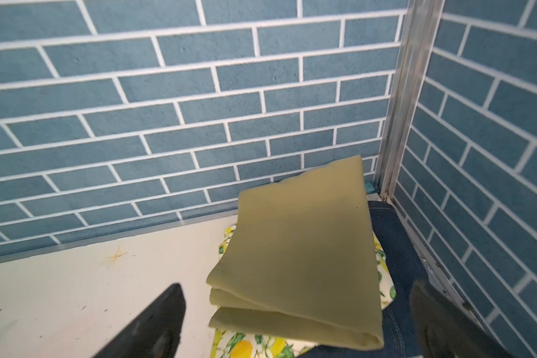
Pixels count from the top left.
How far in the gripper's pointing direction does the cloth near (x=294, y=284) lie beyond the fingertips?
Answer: Along where the gripper points, the separation between its tips and the cloth near (x=294, y=284) is 114 mm.
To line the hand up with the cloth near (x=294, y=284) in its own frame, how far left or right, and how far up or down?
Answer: The in-plane displacement from the gripper axis to the cloth near (x=294, y=284) amounts to 2 mm to the right and 153 mm down.
